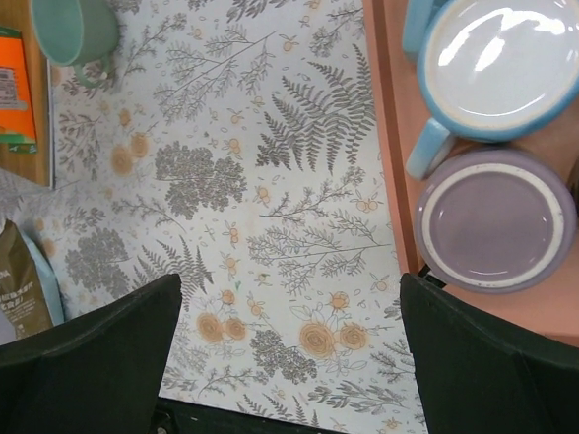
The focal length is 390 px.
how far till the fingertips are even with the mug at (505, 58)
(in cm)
10.6

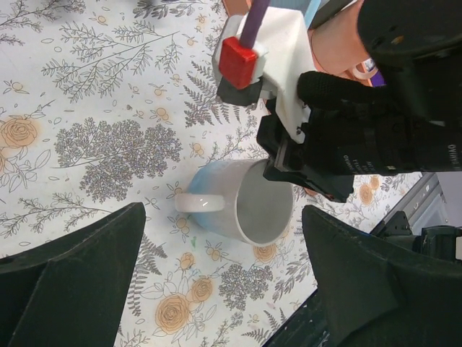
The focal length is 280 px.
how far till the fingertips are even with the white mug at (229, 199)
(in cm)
6.7

